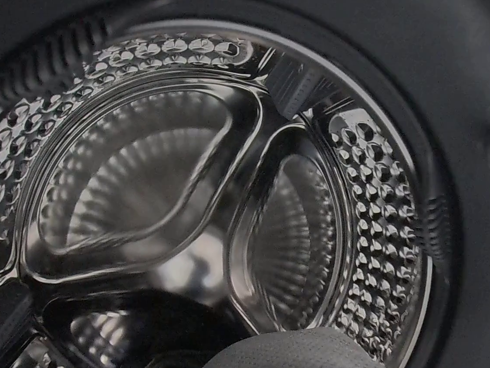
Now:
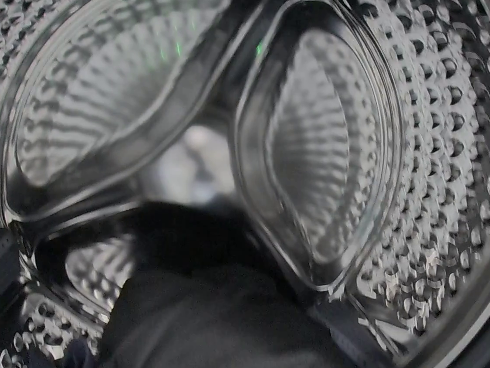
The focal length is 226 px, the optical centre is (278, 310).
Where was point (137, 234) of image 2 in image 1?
[136, 309]
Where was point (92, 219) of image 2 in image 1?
[101, 293]
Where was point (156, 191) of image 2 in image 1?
[159, 280]
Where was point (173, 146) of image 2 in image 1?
[177, 248]
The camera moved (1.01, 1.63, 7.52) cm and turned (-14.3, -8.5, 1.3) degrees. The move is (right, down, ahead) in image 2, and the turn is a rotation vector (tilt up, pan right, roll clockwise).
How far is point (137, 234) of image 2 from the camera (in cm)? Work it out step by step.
Same point in image 1: (136, 309)
Lens distortion: too large to triangulate
Depth by eye ≈ 22.5 cm
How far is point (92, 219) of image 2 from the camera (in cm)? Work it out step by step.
Same point in image 1: (101, 293)
Lens distortion: too large to triangulate
Depth by eye ≈ 19.3 cm
